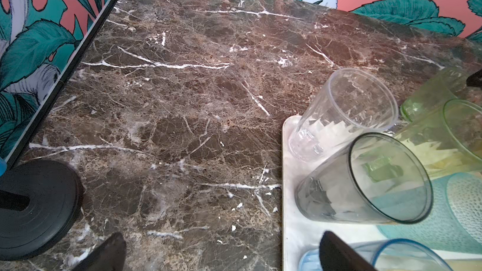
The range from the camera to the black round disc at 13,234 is 9.2 in.
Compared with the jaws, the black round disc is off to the left.
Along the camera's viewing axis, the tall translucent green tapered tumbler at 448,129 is 8.9 in out.
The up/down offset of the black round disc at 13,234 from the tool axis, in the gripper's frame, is 4.8 in down.
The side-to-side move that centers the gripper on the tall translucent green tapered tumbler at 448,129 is 10.2 in to the right.
